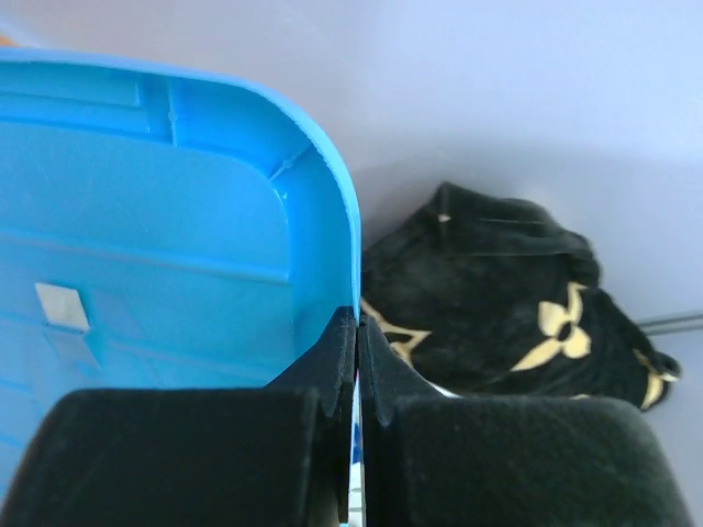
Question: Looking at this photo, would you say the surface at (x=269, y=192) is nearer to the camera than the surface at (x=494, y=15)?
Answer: Yes.

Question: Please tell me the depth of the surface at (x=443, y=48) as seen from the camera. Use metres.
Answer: 0.397

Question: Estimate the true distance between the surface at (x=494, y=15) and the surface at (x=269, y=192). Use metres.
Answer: 0.334

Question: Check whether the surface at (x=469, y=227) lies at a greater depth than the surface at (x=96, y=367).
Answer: Yes.

